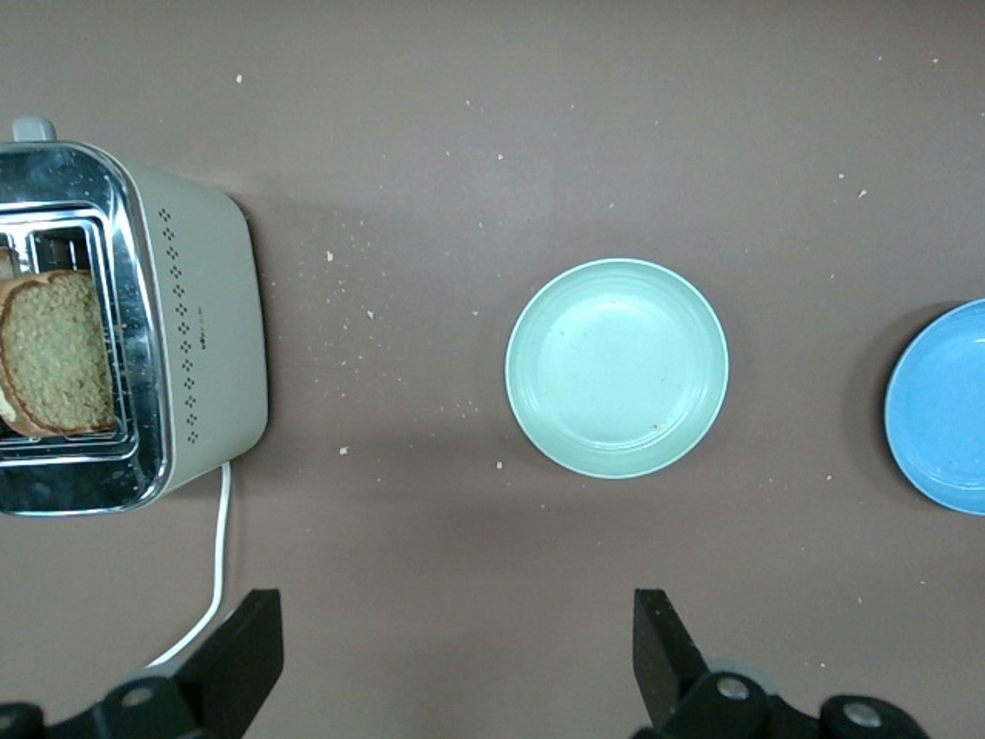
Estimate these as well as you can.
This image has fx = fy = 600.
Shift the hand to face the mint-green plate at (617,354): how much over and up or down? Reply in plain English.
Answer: Shift 4.7 inches right and 1.9 inches up.
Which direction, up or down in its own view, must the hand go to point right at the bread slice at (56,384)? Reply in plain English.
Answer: In the picture, up.
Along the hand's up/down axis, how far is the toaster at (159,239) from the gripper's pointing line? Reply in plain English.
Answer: Around 5.3 inches up, I think.
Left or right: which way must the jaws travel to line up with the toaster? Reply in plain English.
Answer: I'm going with left.
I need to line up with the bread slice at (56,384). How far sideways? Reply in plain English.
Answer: Roughly 10.6 inches left.
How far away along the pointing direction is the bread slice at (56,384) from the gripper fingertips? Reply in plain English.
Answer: Roughly 8.4 inches.
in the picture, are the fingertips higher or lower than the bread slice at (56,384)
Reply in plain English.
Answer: The fingertips are lower in the picture.
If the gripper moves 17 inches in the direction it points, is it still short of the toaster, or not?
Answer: No.
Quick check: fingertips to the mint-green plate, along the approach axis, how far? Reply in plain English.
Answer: Roughly 15.3 inches.
